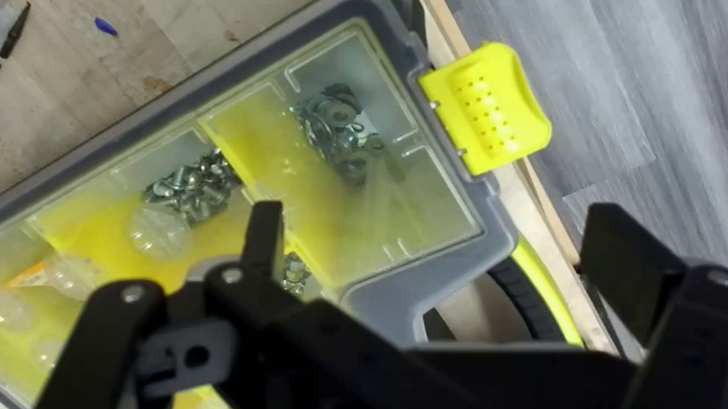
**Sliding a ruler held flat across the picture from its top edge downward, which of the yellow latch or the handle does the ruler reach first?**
the yellow latch

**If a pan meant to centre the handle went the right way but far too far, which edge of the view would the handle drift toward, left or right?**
left

